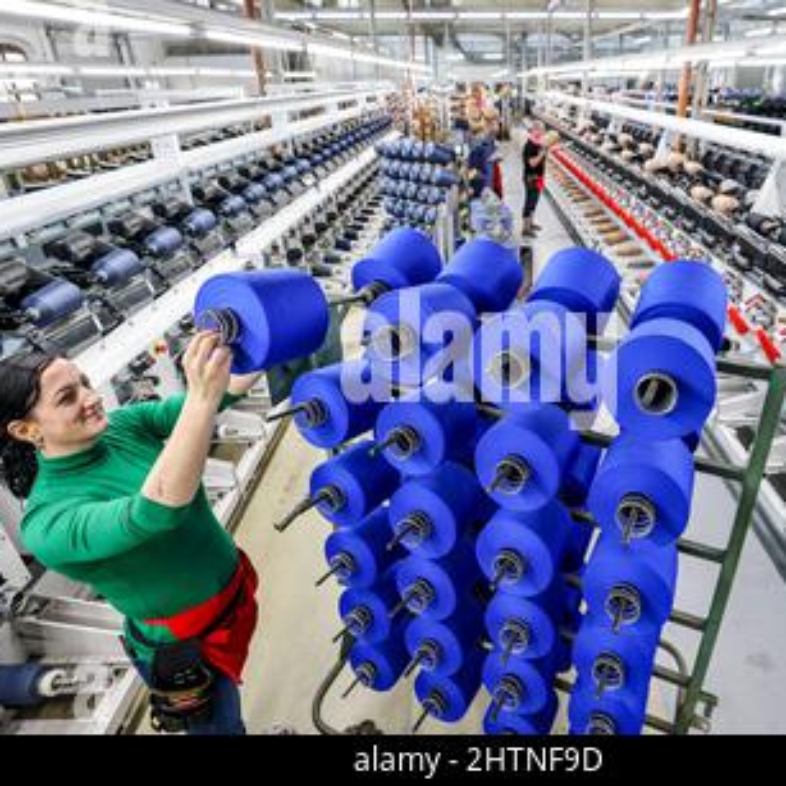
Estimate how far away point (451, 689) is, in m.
2.455
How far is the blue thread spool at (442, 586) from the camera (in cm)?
215.7
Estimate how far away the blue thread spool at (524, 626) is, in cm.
204.9
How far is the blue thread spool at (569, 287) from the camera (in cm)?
211.3
